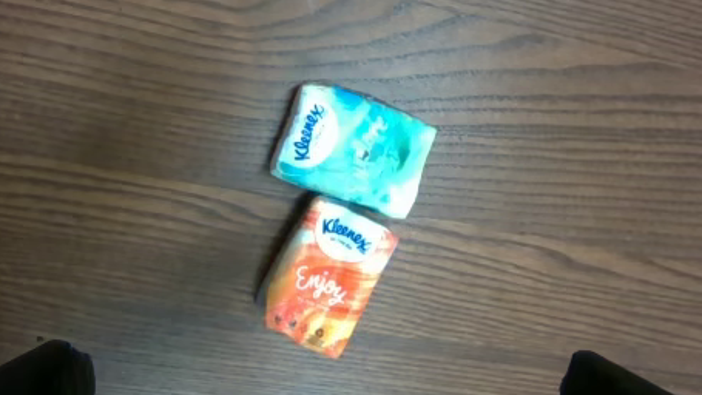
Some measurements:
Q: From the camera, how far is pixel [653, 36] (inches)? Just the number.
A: 12.4
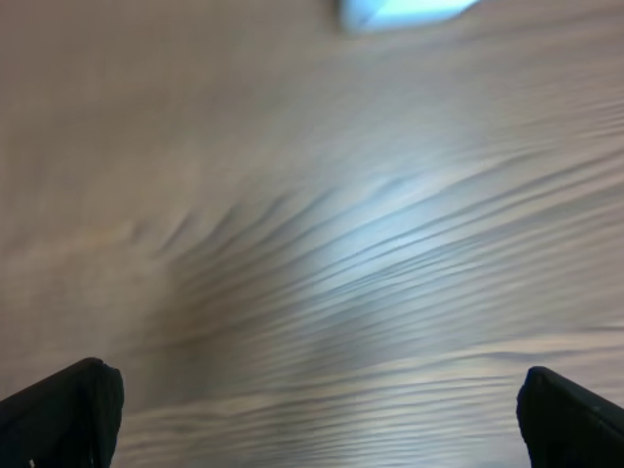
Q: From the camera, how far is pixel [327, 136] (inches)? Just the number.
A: 11.1
